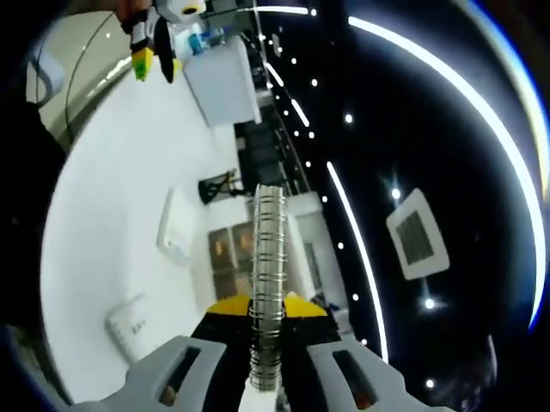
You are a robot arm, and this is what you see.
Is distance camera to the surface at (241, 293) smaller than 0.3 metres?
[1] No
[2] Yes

1

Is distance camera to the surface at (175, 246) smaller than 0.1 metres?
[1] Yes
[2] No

2

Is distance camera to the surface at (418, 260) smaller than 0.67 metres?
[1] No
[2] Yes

1

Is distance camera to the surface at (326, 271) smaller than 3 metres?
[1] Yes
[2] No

2

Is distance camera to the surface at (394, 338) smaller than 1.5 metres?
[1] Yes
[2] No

2

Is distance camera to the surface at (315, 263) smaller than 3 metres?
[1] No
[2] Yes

1

